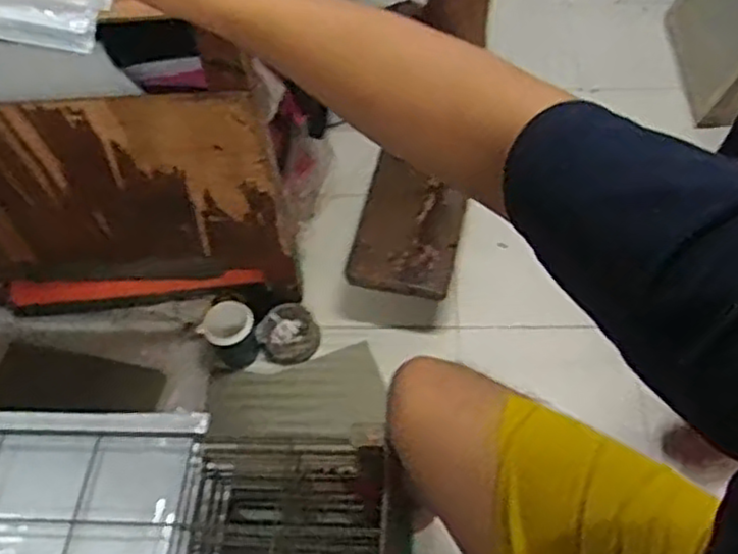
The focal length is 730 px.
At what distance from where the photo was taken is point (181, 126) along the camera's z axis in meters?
0.930

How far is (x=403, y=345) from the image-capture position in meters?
1.251

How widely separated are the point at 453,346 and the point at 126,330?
0.561 m

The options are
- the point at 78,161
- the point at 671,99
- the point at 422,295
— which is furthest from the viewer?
the point at 671,99

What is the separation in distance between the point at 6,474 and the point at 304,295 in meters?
0.575

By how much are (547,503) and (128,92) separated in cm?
69.1

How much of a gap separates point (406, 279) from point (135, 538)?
0.596 meters

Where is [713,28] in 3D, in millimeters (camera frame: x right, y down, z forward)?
(667, -482, 1375)

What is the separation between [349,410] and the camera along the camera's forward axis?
1200 mm

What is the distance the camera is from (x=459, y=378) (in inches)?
26.68

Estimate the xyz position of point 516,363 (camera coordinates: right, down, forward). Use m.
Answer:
(0.246, 0.144, 1.212)

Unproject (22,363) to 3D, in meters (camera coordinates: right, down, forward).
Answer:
(-0.580, 0.145, 1.256)

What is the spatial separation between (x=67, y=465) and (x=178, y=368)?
1.449ft

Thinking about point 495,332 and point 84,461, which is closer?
point 84,461

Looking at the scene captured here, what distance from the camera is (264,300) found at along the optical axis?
49.54 inches

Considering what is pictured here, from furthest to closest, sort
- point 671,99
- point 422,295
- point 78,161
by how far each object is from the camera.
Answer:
point 671,99
point 422,295
point 78,161

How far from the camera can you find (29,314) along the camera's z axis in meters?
1.279

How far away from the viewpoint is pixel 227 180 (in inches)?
40.24

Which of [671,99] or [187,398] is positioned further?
[671,99]

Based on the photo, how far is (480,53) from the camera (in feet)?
1.296

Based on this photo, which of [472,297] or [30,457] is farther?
[472,297]

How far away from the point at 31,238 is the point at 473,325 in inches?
27.94

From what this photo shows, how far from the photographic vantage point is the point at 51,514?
76.0 centimetres
